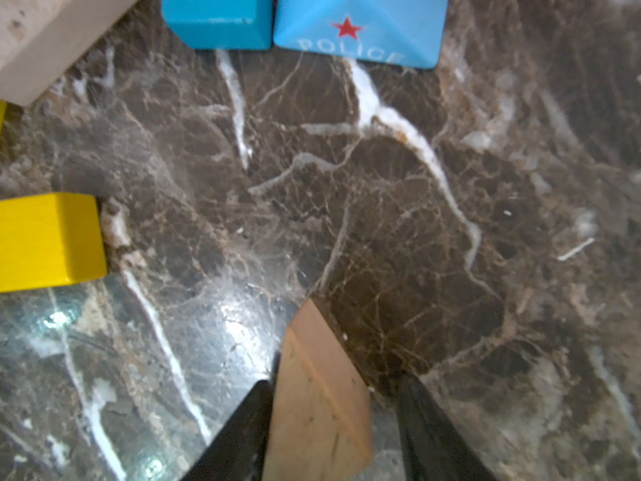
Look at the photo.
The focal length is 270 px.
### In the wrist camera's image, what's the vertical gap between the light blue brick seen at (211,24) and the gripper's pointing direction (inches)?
up by 4.1

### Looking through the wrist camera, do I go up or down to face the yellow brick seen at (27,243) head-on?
up

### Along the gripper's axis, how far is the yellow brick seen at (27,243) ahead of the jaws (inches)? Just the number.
0.6

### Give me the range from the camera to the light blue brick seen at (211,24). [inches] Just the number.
3.2

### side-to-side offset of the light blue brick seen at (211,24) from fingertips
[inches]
left by 1.5

